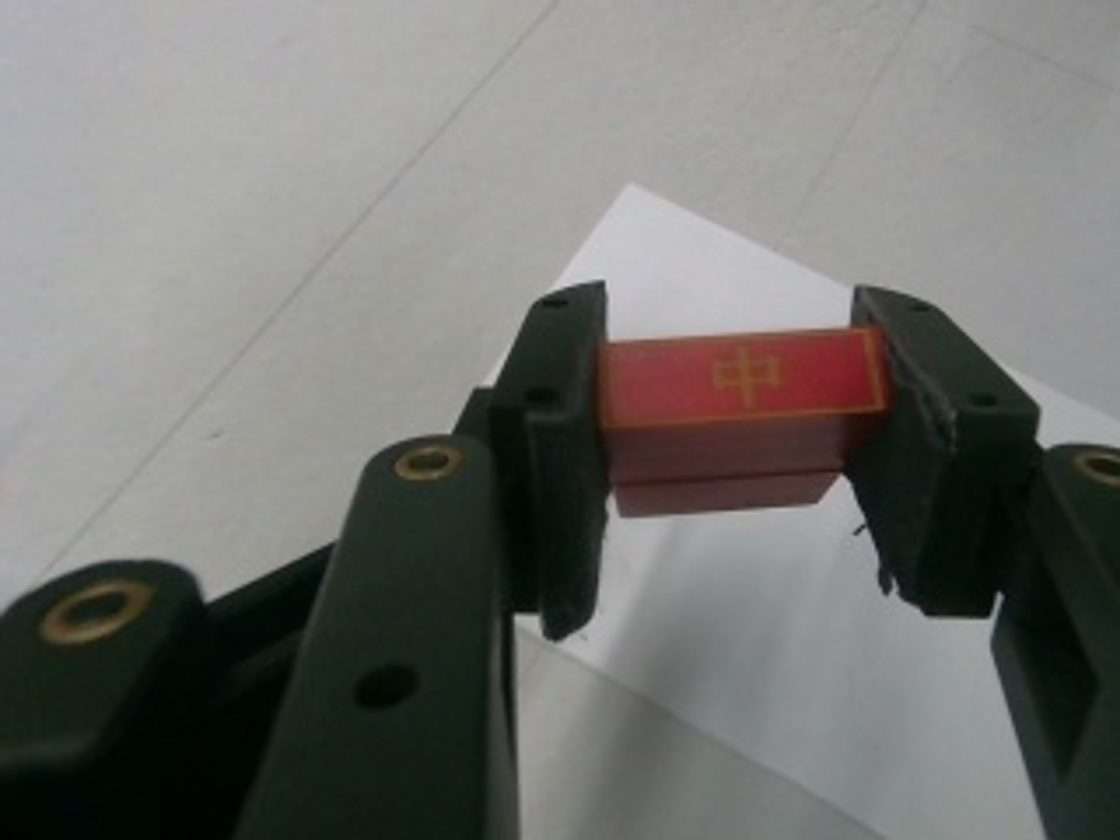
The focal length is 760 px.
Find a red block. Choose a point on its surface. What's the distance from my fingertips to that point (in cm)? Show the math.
Where the fingertips would meet: pixel (709, 387), depth ≈ 10.8 cm
Red block: pixel (740, 411), depth ≈ 7.6 cm
Forward = object depth - fingertip depth = 7.6 - 10.8 = -3.2 cm
Right of the fingertips ≈ 0.2 cm
Down from the fingertips ≈ 0.4 cm
Straight-line distance = √(forward² + right² + down²) = √((-3.2)² + 0.2² + 0.4²) = 3.2 cm
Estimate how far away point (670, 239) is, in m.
0.188
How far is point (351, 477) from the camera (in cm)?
15.9
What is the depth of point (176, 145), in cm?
18.9
